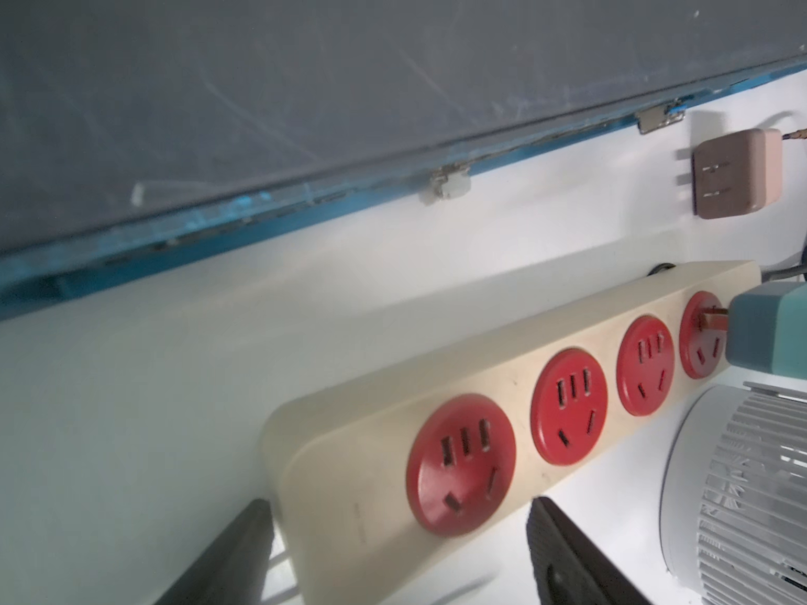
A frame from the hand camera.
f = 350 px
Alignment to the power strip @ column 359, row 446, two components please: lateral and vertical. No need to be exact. Adjust 1 centimetre left and 2 centimetres up.
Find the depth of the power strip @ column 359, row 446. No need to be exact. Its depth is about 8 centimetres.
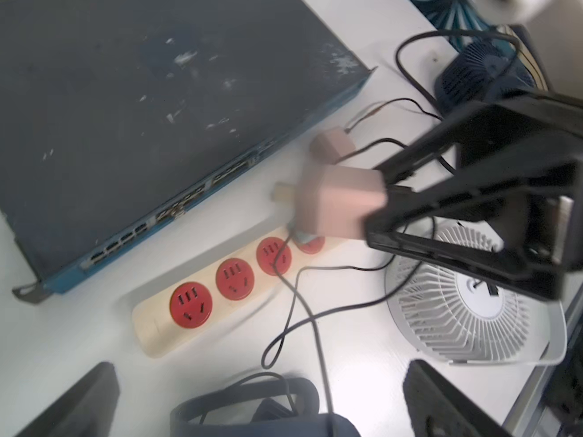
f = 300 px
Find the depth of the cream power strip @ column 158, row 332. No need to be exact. Its depth is about 25 centimetres.
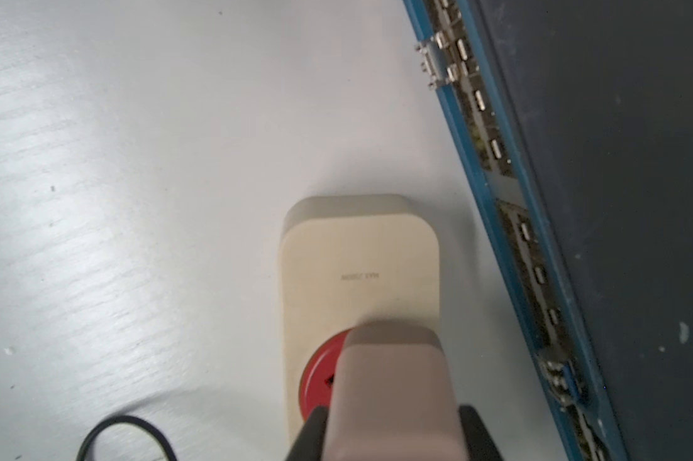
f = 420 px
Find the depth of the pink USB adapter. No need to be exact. Its depth is about 8 centimetres.
